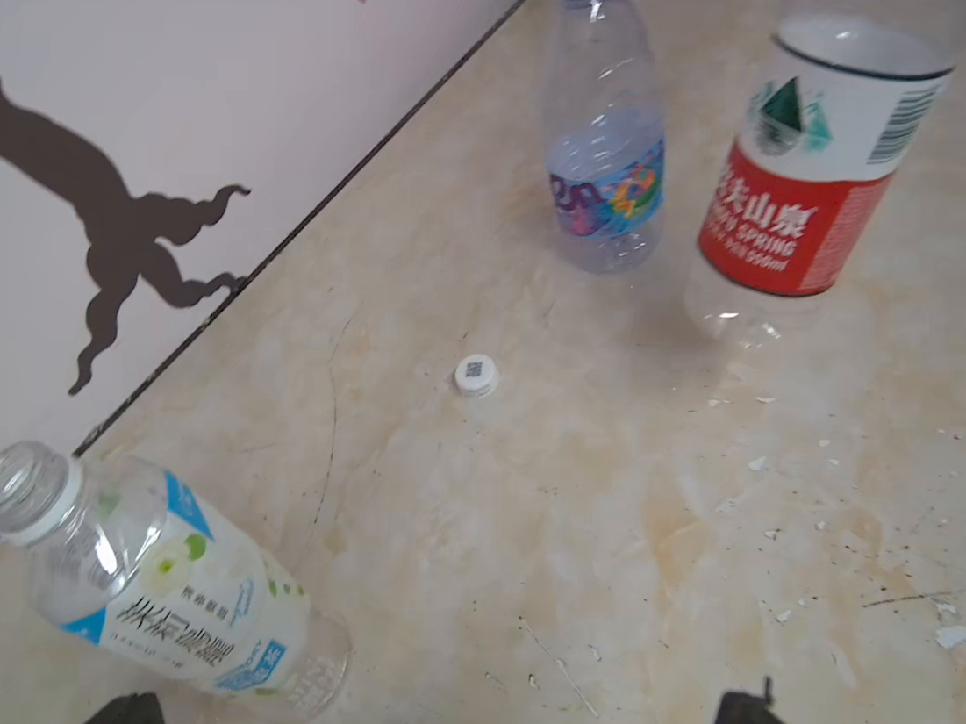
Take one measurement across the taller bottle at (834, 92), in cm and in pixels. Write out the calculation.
Real size ≈ 5.9 cm
Opposite edges: (770, 55), (912, 137)
Size in pixels = √((912 − 770)² + (137 − 55)²) = 164 px
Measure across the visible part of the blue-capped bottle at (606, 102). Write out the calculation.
Real size ≈ 7.0 cm
Opposite edges: (543, 106), (660, 99)
Size in pixels = √((660 − 543)² + (106 − 99)²) = 117 px
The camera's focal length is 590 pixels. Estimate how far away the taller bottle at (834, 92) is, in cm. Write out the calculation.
Depth = focal length × real size / size in pixels = 590 × 5.9 / 164 = 21.2 cm
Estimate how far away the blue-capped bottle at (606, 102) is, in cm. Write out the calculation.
Depth = focal length × real size / size in pixels = 590 × 7.0 / 117 = 35.3 cm
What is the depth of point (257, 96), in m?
0.589
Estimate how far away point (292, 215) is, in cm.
65.3
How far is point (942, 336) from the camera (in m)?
0.330
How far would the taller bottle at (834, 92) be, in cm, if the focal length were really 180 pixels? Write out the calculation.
Depth = focal length × real size / size in pixels = 180 × 5.9 / 164 = 6.5 cm
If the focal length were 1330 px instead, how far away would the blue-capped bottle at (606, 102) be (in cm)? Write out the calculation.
Depth = focal length × real size / size in pixels = 1330 × 7.0 / 117 = 79.6 cm
